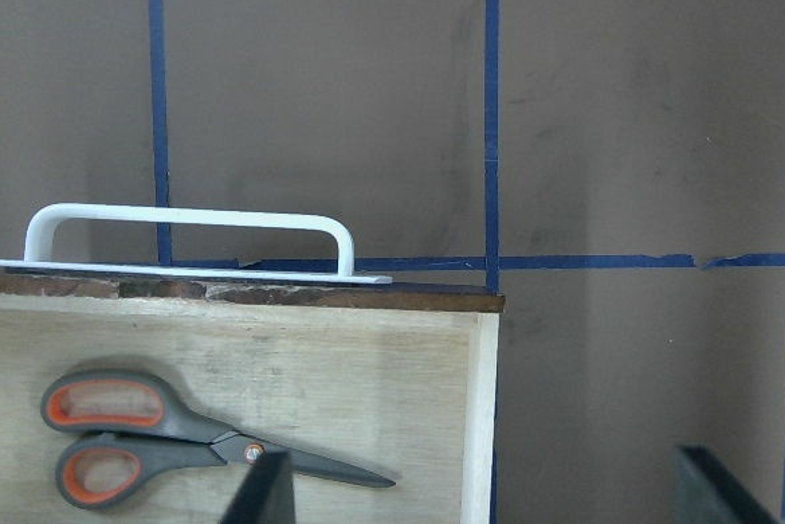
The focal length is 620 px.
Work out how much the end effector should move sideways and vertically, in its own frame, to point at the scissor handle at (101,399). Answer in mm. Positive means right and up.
(-196, -52)
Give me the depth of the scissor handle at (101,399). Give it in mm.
345
